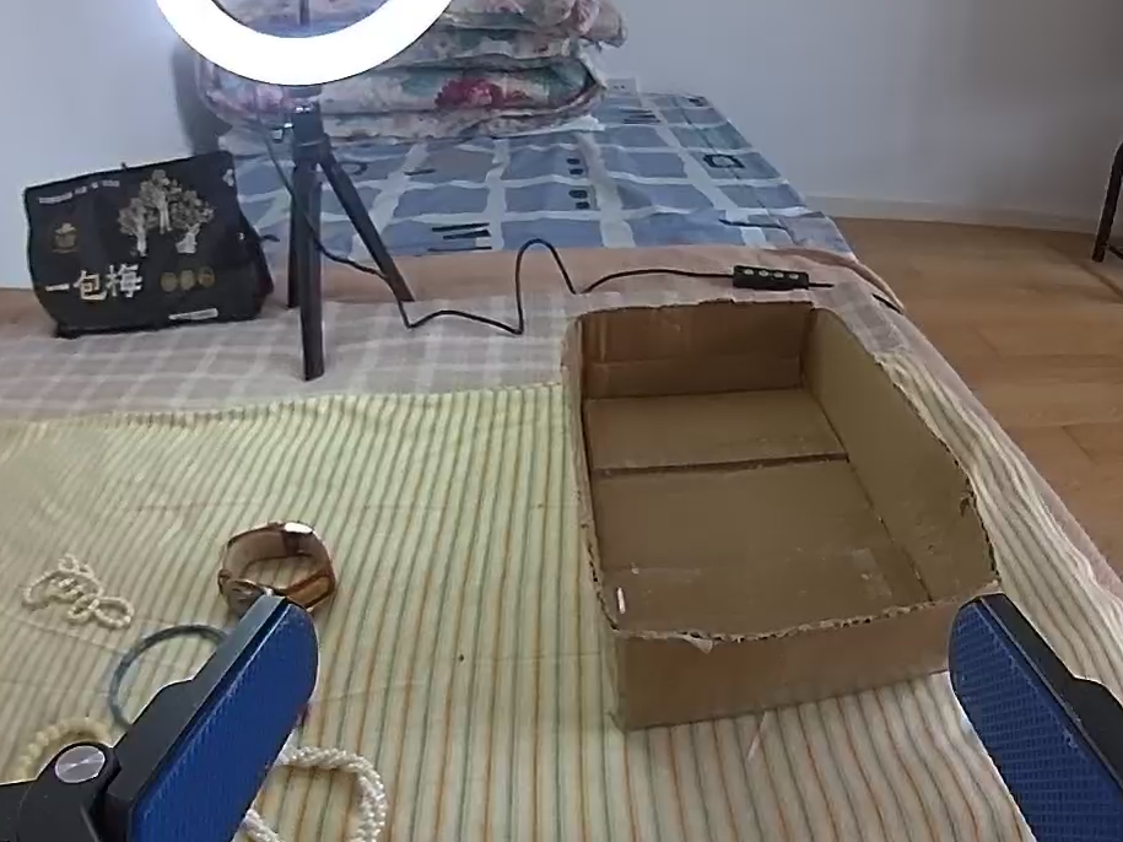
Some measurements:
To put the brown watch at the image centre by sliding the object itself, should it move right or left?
right

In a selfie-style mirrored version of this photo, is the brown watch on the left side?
no

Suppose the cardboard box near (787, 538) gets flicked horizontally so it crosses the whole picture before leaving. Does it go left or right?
left

